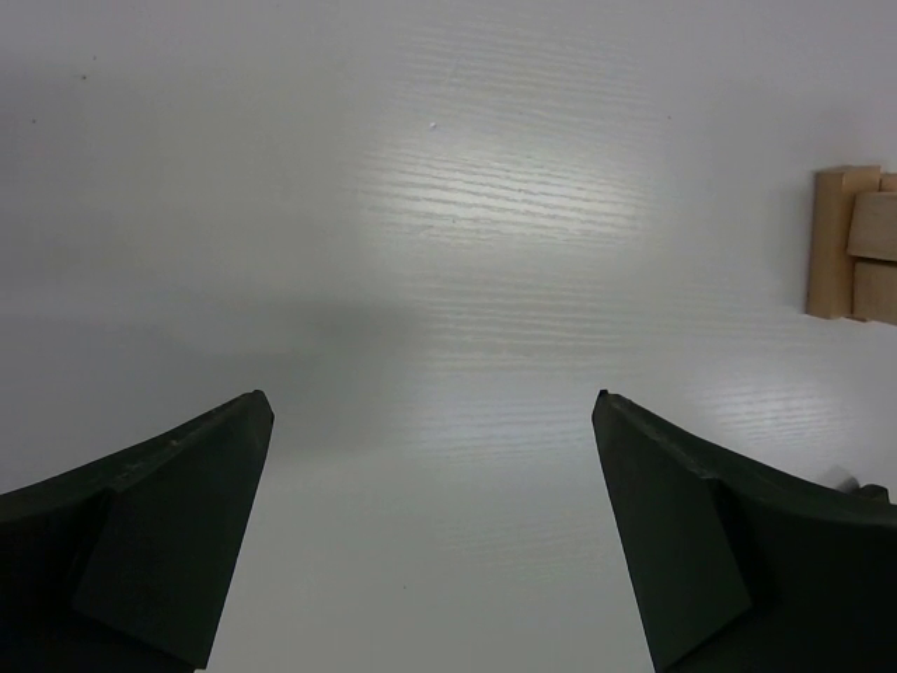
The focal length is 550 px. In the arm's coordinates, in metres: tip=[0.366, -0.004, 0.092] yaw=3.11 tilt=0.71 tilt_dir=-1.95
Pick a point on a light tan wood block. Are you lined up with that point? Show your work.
Light tan wood block: pixel (830, 293)
Going straight down, the gripper lands at: (380, 341)
Error right in the picture: about 0.232 m
Error up in the picture: about 0.011 m
Picture right, in the arm's axes = (cos(yaw), sin(yaw)) = (cos(3.11), sin(3.11)) = (-1.000, 0.032)
Picture up, in the arm's axes = (-sin(yaw), cos(yaw)) = (-0.032, -1.000)
Move = error right * picture right + error up * picture up = 0.232 * (-1.000, 0.032) + 0.011 * (-0.032, -1.000) = (-0.232, -0.004) m
Target = tip + move = (0.366, -0.004) + (-0.232, -0.004) = (0.134, -0.008) m
Length of the move = sqrt((-0.232)^2 + (-0.004)^2) = 0.232 m
Lined up (within 0.02 m)? 0.232 >= 0.02, so no
